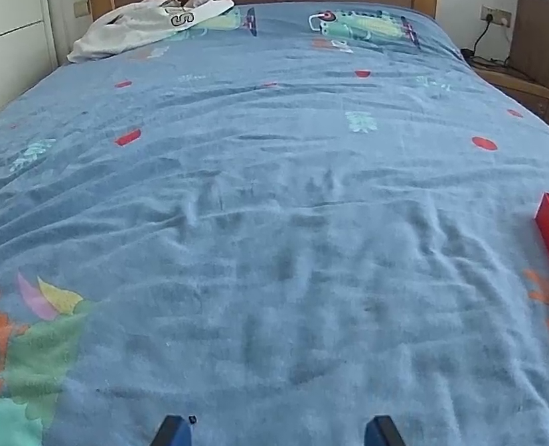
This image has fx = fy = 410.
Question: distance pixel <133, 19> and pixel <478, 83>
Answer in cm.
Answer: 119.1 centimeters

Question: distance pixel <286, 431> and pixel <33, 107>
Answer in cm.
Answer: 97.1 centimeters

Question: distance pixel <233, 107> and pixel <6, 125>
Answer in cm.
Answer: 55.0 centimeters

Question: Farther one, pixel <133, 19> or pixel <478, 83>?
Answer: Pixel <133, 19>

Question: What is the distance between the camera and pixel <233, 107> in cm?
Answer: 66.5 centimeters

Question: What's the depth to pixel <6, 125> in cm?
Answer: 77.5 centimeters

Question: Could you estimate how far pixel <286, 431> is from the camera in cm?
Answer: 22.4 centimeters

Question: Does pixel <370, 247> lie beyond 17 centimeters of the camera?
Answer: Yes

